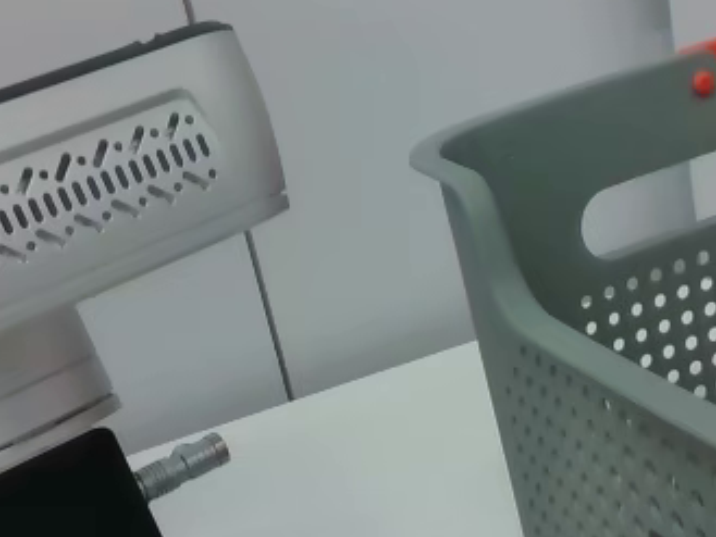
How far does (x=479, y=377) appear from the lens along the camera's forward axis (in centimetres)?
73.1

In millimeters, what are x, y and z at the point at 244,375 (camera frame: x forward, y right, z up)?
(776, -67, -63)

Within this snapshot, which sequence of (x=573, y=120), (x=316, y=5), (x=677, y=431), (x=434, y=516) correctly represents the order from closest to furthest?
(x=677, y=431) → (x=573, y=120) → (x=434, y=516) → (x=316, y=5)

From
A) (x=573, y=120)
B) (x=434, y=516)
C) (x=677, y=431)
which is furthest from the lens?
(x=434, y=516)

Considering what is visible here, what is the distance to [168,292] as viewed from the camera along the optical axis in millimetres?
749

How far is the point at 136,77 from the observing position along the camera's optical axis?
0.968 feet

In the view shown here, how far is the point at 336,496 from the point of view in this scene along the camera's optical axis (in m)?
0.631

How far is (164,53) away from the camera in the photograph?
0.979 ft

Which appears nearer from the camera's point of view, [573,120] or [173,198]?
[173,198]

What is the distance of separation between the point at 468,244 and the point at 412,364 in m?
0.387

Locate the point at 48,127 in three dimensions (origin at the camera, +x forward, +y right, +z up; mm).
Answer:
(289, -67, 31)

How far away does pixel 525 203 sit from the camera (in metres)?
0.454

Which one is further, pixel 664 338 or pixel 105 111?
pixel 664 338

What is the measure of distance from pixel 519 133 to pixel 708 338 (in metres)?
0.116

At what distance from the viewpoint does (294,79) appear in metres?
0.738

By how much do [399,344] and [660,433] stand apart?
1.641 feet

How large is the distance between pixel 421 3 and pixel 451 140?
0.336m

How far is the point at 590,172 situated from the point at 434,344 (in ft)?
1.172

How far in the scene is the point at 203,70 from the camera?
30.1cm

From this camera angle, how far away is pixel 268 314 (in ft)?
2.536

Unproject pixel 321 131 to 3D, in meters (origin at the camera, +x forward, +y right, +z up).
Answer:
(0.751, -0.021, 0.078)

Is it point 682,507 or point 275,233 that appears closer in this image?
point 682,507

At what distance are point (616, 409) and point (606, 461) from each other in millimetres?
25
